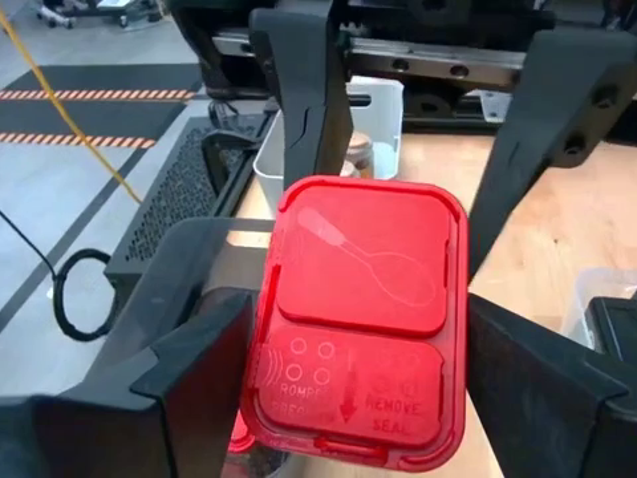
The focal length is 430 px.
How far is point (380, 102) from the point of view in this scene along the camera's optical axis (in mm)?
545

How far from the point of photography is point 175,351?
0.234 ft

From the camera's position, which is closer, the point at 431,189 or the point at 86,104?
the point at 431,189

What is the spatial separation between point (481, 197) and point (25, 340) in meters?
1.687

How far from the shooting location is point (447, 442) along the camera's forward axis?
0.085 meters

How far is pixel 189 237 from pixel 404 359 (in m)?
0.300

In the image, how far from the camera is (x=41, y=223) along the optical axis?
1862 millimetres

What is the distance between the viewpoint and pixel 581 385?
0.062m

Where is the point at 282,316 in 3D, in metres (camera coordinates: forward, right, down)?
(0.097, -0.008, 0.018)

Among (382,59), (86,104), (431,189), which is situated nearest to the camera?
(431,189)

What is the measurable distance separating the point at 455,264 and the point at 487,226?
2.7 centimetres

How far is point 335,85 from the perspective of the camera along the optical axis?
0.145m

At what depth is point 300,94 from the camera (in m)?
0.139

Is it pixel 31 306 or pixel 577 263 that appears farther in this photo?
pixel 31 306

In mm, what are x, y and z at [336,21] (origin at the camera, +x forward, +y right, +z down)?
(145, 6, -73)

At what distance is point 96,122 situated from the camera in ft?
8.257

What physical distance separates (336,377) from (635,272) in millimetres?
298
